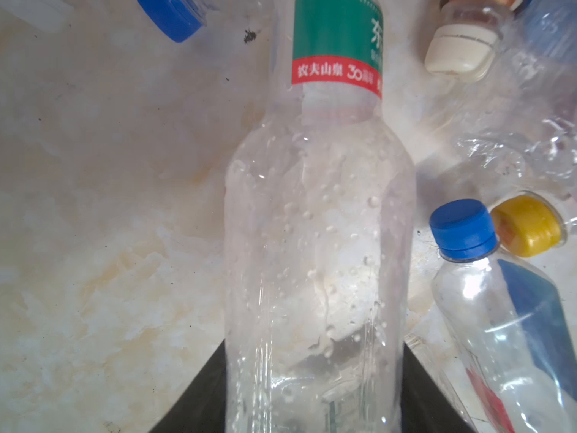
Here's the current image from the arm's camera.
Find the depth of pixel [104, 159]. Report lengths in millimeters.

172 mm

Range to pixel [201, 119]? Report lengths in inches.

6.4 in

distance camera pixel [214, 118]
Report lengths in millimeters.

161 mm

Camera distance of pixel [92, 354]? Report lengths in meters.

0.210 m

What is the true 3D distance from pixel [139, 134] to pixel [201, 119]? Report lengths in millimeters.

41 mm

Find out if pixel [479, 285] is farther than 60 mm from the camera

yes

